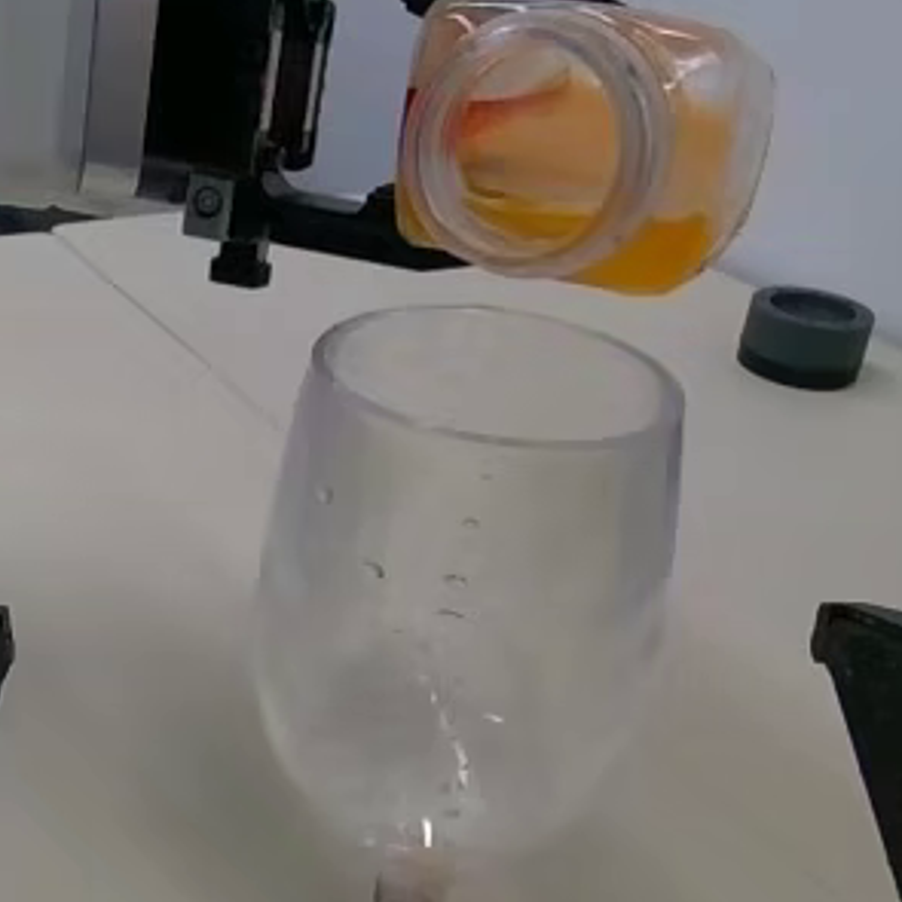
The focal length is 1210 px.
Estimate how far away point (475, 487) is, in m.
0.170
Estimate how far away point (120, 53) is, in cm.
22.9
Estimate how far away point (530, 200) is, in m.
0.209
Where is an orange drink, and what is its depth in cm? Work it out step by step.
Pixel: (674, 184)
Endpoints: (408, 113), (761, 173)
Apparent size = √((761 - 408)² + (173 - 113)²) = 358 px
Real size ≈ 6.5 cm
Distance from the camera = focal length · real size / apparent size = 1210 · 6.5 / 358 = 22.0 cm
